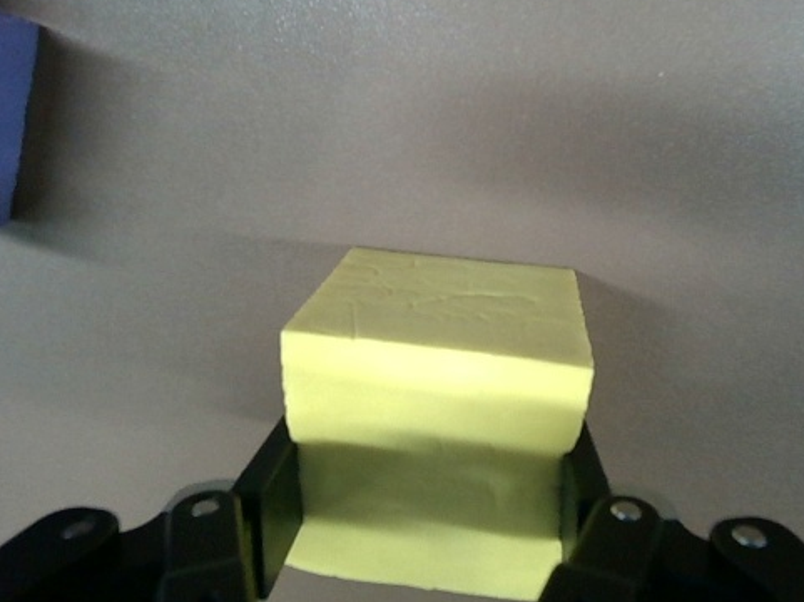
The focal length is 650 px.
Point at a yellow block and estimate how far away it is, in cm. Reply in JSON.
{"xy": [437, 373], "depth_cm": 13.0}
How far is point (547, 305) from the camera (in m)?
0.156
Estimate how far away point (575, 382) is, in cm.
12.9
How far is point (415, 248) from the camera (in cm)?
18.7
